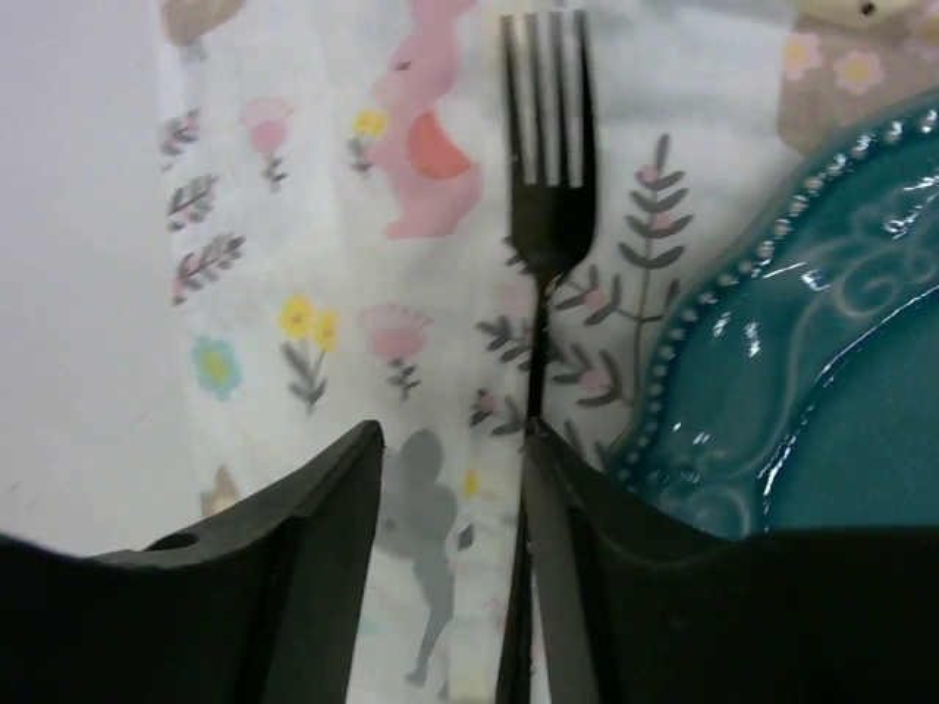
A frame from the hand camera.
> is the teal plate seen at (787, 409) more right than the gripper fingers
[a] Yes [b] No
a
